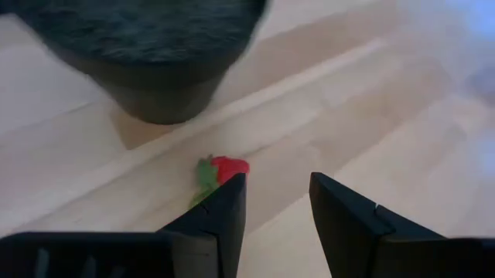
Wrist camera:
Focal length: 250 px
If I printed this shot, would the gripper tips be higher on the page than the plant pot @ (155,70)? nope
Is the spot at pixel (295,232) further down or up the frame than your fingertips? down
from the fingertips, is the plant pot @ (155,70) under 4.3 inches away yep
